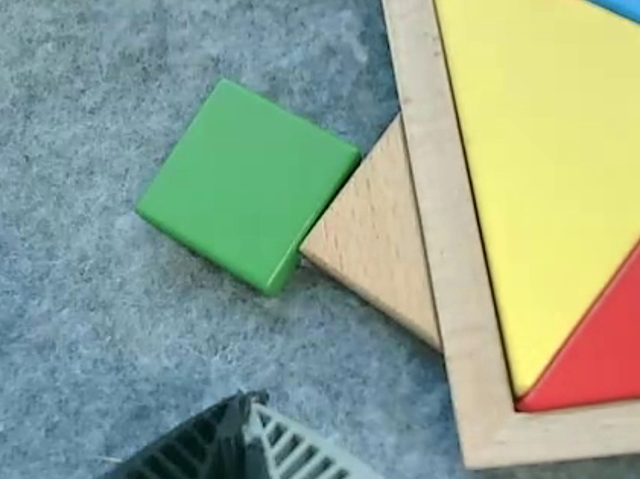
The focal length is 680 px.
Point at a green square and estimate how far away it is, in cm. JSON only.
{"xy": [251, 175], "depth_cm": 14.1}
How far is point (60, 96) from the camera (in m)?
0.171
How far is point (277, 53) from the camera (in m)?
0.156
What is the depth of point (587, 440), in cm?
11.7
